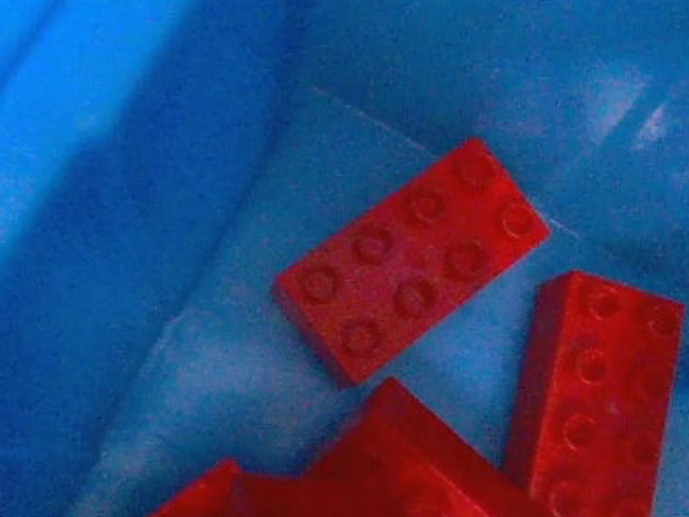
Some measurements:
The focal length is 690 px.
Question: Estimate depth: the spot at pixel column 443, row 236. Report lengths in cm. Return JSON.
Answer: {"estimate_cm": 17}

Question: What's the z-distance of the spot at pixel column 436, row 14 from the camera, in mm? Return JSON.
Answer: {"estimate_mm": 146}

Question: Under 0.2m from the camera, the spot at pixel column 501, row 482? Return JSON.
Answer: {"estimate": true}

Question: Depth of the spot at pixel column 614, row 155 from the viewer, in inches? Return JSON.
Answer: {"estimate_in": 6}

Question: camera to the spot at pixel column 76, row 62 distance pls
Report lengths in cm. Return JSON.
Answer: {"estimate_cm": 7}

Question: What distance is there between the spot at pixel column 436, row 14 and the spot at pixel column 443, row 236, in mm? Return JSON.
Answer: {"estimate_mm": 50}

